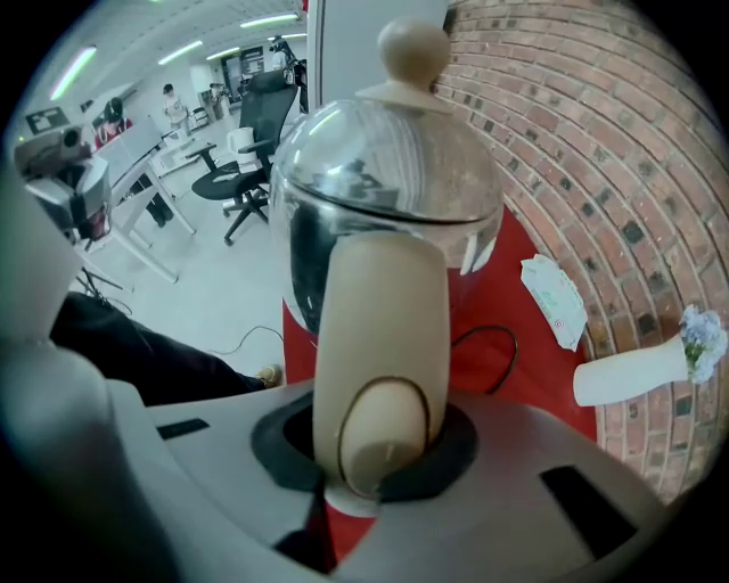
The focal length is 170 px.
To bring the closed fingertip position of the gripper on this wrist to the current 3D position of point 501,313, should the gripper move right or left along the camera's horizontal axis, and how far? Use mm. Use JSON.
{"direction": "right", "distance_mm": 246}

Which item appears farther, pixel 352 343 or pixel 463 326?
pixel 463 326

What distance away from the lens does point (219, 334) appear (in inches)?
33.50

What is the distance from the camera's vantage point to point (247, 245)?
1.137m

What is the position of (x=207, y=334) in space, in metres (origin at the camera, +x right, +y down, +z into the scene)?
(-0.988, 0.292, 0.839)

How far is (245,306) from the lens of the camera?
94.3 cm

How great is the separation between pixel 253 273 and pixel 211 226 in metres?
0.813

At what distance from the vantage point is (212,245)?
43.90 inches

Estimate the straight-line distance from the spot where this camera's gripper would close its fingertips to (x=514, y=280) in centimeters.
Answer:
37.2

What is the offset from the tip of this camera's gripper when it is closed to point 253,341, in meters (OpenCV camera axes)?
(-0.633, 0.253, 0.757)

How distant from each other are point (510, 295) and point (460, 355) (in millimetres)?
176

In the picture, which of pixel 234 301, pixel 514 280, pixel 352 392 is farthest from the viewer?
pixel 234 301

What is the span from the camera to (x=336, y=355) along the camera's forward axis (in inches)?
2.38

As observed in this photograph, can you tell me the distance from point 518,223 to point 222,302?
1523 millimetres

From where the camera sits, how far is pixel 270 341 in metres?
0.877

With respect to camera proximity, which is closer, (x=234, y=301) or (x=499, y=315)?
(x=499, y=315)

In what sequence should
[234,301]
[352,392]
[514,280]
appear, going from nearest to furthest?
[352,392] < [514,280] < [234,301]

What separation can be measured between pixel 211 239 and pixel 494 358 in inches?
72.23

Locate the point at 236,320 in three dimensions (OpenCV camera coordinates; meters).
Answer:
(-0.787, 0.200, 0.900)

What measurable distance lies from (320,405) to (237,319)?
1.147 meters

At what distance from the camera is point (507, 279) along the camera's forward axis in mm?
289

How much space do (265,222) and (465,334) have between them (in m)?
1.448

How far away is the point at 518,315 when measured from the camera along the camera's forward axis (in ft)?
0.830

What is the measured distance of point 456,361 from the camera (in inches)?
8.30

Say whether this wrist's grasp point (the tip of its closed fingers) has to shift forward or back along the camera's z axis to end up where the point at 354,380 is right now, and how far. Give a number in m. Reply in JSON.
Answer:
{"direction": "back", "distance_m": 0.050}

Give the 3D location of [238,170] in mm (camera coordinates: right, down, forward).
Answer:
(-844, -788, 860)

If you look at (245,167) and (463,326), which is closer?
(463,326)
